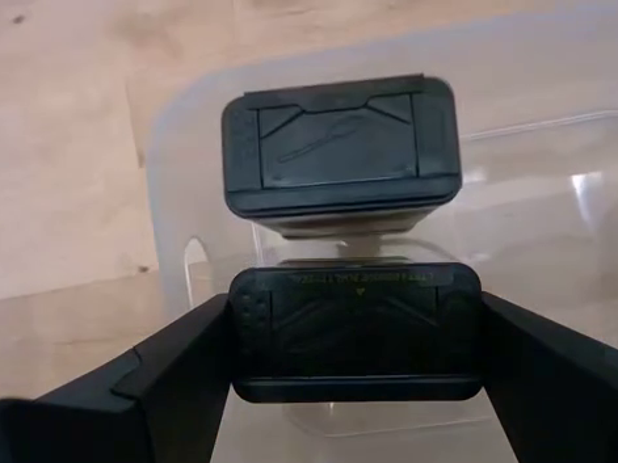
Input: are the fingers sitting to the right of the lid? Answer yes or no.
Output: Yes.
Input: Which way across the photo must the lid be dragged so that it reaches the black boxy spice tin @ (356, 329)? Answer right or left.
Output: Right.
